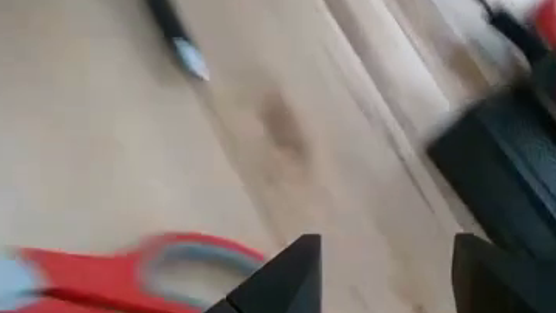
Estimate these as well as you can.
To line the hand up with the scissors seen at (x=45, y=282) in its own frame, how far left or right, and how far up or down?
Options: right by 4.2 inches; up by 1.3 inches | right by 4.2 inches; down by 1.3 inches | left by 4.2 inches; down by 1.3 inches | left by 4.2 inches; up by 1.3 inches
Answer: left by 4.2 inches; down by 1.3 inches
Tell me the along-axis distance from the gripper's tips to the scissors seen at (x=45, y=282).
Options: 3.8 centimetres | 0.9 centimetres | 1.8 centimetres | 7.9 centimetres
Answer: 3.8 centimetres
